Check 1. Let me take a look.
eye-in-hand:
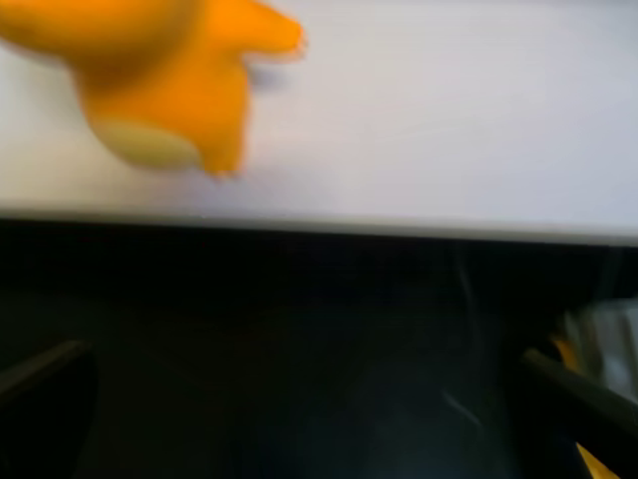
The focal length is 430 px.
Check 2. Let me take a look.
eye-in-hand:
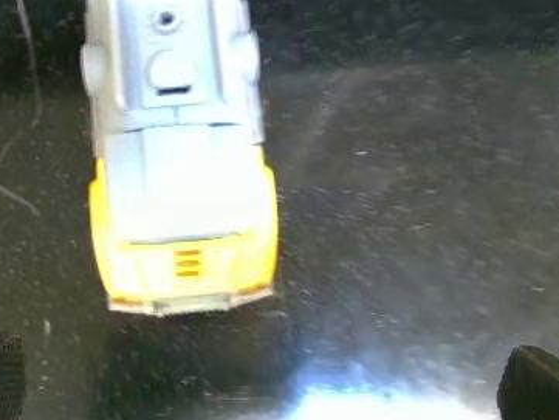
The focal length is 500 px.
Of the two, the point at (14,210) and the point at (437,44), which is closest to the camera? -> The point at (14,210).
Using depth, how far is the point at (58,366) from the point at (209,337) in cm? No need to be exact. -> Just about 6 cm.
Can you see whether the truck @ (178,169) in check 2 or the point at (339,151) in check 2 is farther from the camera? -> The point at (339,151) in check 2 is further away.
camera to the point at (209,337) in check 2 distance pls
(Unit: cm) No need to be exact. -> Close to 19 cm.
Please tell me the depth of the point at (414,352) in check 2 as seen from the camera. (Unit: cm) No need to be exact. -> 20 cm.
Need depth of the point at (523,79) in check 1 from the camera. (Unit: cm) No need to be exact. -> That's 23 cm.
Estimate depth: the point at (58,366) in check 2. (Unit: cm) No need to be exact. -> I'd estimate 18 cm.
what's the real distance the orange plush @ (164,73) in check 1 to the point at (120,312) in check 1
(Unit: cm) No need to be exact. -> Roughly 18 cm in a straight line.
